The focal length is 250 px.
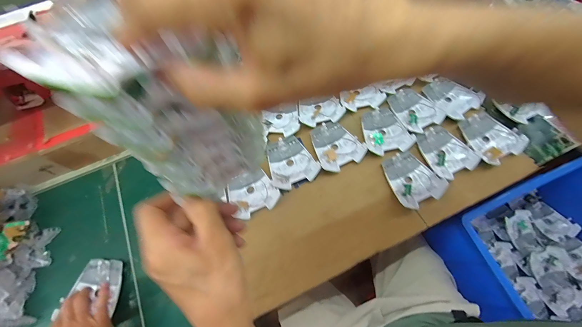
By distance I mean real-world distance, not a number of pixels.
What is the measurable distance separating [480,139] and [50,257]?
909mm

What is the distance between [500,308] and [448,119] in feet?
1.34

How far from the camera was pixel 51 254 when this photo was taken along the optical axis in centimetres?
50.4

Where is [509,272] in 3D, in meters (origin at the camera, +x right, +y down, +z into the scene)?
(0.589, 0.293, 0.684)

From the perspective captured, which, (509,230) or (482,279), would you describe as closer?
(482,279)

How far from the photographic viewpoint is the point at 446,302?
0.53 meters

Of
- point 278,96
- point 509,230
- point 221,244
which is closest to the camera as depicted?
point 278,96

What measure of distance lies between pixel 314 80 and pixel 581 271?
96.1 centimetres

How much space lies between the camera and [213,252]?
0.21 m

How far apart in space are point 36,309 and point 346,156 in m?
0.65

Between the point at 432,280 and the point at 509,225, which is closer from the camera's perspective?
the point at 432,280

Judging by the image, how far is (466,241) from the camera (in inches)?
22.27

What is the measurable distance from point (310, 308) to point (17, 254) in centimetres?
58.4

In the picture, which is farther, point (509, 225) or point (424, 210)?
point (509, 225)

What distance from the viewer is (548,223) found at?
28.09 inches

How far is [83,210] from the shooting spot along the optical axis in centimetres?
53.1

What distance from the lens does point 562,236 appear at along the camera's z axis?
0.69 m

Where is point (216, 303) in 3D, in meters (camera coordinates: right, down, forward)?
(-0.058, 0.109, 0.197)

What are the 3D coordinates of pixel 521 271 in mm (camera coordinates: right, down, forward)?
(614, 286, 674)

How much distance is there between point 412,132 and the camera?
531 millimetres

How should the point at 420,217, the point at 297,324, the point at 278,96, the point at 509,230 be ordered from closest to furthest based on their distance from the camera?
the point at 278,96, the point at 420,217, the point at 297,324, the point at 509,230

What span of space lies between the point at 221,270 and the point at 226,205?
7.0 centimetres

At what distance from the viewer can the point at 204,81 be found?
0.14 m
